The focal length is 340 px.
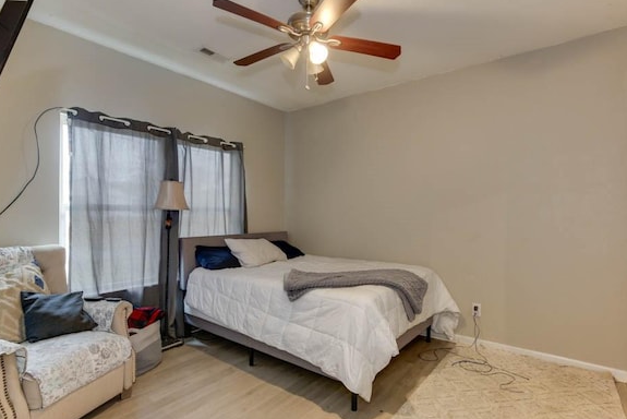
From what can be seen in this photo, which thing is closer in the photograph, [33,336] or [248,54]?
[33,336]

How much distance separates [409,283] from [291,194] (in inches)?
101

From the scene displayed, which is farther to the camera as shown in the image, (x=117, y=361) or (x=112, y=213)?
(x=112, y=213)

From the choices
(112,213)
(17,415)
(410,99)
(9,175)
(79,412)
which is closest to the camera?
(17,415)

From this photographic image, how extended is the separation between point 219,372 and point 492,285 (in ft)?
8.41

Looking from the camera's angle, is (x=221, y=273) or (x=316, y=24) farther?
(x=221, y=273)

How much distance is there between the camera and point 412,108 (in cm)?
370

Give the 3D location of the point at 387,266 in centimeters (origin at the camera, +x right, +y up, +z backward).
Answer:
(74, -57, -335)

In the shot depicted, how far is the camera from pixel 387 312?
95.0 inches

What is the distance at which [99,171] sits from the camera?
301cm

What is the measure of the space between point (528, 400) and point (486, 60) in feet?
9.49

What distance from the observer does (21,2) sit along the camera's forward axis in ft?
6.84

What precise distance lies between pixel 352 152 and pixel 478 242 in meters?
1.78

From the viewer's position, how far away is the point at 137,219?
10.7ft

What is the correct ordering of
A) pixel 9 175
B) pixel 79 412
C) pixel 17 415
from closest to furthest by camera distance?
1. pixel 17 415
2. pixel 79 412
3. pixel 9 175

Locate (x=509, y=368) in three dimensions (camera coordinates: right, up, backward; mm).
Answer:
(1632, -1317, -2782)

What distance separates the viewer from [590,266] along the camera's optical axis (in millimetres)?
2717

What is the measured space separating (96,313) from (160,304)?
105 cm

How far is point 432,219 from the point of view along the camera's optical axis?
3546 mm

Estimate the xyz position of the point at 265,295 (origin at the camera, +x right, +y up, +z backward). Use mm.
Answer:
(-383, -691, -2767)

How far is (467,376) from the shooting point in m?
2.67

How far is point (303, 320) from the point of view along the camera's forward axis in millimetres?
2473

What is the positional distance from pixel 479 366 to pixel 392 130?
2499 mm
